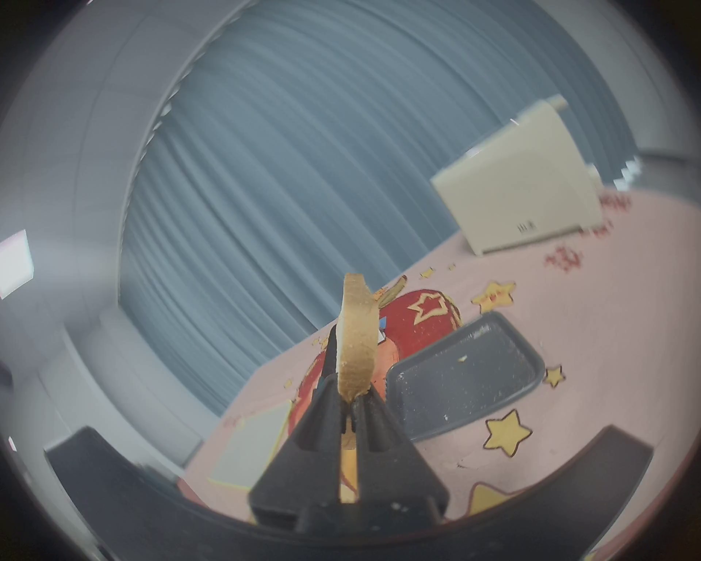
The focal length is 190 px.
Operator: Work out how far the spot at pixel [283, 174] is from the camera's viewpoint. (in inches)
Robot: 35.7
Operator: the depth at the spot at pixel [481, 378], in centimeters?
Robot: 14.2
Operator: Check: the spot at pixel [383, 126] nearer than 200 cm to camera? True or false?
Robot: true
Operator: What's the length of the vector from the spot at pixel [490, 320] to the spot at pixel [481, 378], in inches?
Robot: 2.8
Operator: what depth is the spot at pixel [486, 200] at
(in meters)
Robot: 0.219
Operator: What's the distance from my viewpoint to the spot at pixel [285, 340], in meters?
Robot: 1.344
